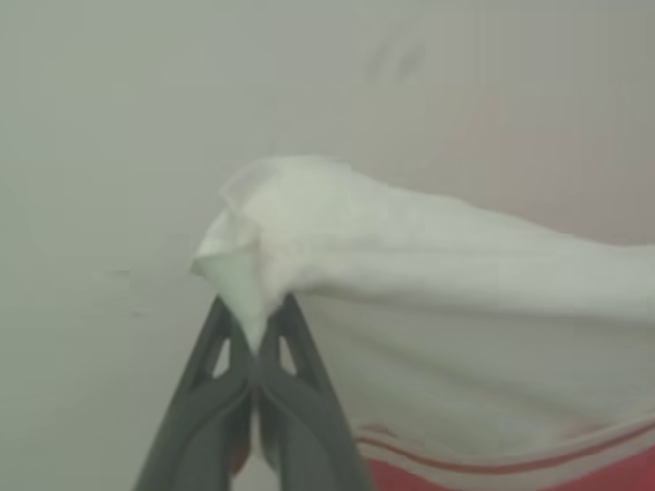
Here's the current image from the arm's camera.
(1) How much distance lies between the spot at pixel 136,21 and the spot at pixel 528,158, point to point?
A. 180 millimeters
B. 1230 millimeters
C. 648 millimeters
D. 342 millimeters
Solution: A.
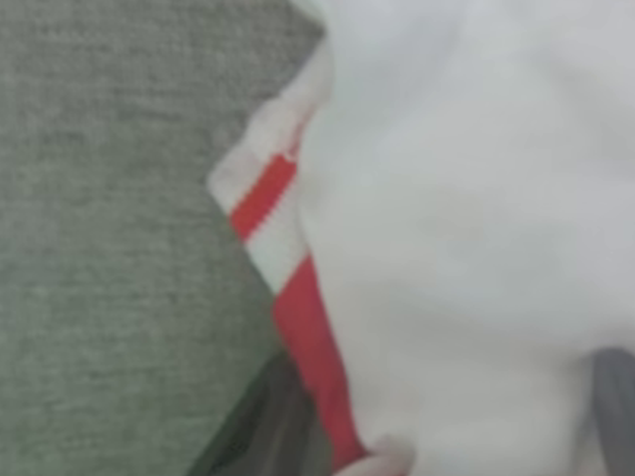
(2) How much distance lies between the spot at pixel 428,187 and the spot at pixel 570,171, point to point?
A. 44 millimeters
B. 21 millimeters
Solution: B.
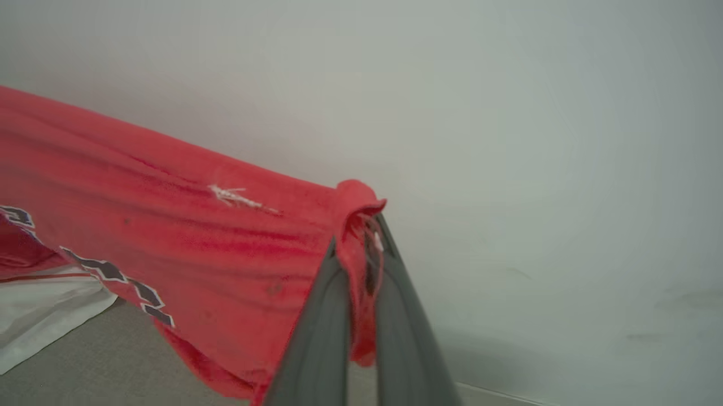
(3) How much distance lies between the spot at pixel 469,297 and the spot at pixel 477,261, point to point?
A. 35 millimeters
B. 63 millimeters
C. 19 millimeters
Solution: B.
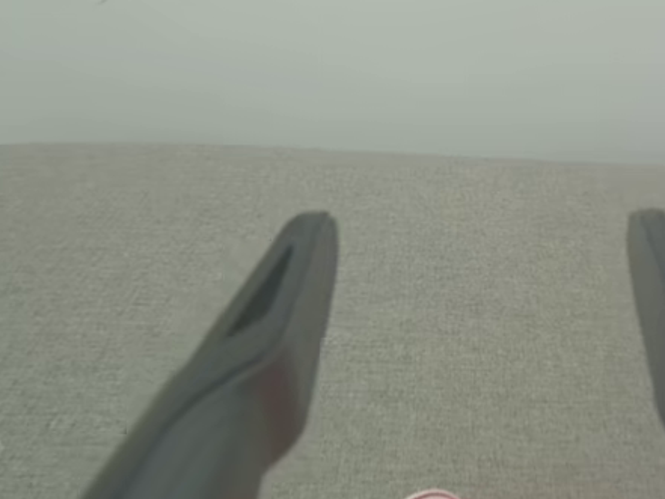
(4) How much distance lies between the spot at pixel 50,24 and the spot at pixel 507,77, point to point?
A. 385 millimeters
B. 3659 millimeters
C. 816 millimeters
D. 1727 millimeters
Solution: A.
